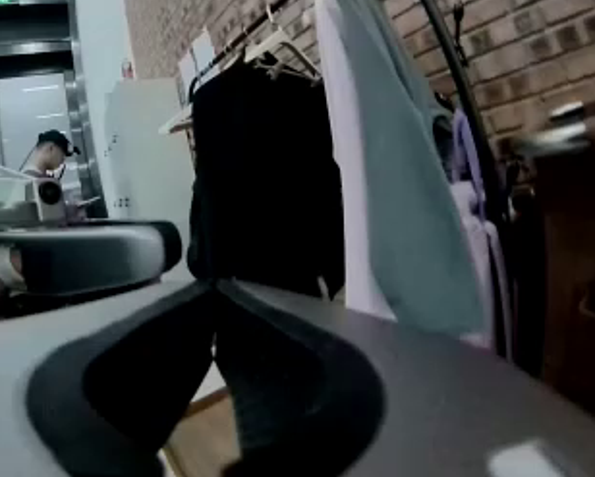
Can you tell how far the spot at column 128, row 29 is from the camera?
1958 millimeters

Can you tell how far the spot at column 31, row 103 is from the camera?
1652 millimeters

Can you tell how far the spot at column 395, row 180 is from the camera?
360 millimeters

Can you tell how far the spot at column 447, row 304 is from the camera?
368 millimeters

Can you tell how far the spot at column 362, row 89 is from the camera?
344 millimeters

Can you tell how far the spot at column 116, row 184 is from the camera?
1792 millimeters

